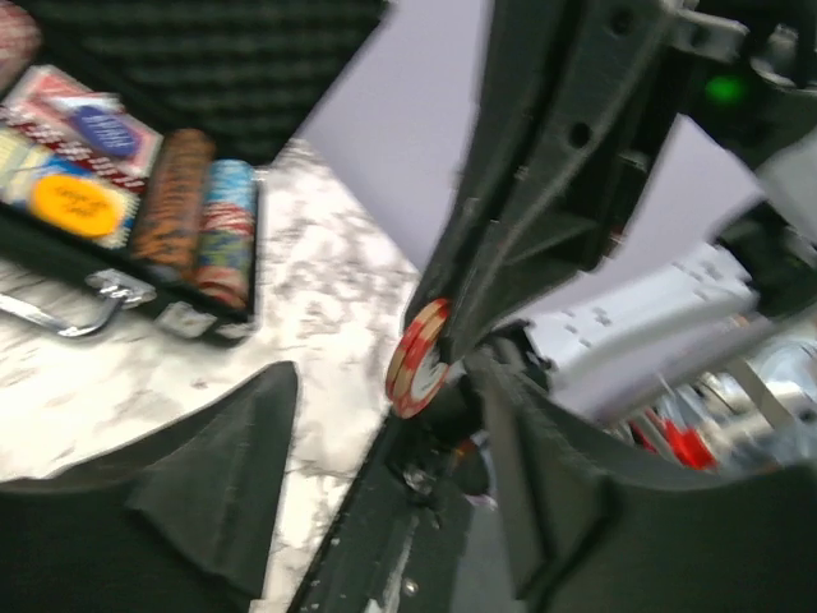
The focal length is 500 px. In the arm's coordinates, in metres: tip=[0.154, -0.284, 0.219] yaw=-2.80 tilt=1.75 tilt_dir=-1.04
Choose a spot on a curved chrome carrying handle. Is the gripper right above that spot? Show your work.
Curved chrome carrying handle: at (120, 290)
Going straight down, the gripper lands at: (84, 606)
Error right in the picture: about -0.076 m (as if seen from straight overhead; perspective puts the point's pixel right of the landing spot)
Error up in the picture: about 0.151 m
Picture right, in the arm's axes = (cos(yaw), sin(yaw)) = (cos(-2.80), sin(-2.80)) = (-0.942, -0.335)
Picture up, in the arm's axes = (-sin(yaw), cos(yaw)) = (0.335, -0.942)
Move = error right * picture right + error up * picture up = -0.076 * (-0.942, -0.335) + 0.151 * (0.335, -0.942) = (0.122, -0.117) m
New position = tip + move = (0.154, -0.284) + (0.122, -0.117) = (0.276, -0.401) m
Length of the move = sqrt(0.122^2 + (-0.117)^2) = 0.169 m
Lined up (within 0.02 m)? 0.169 >= 0.02, so no
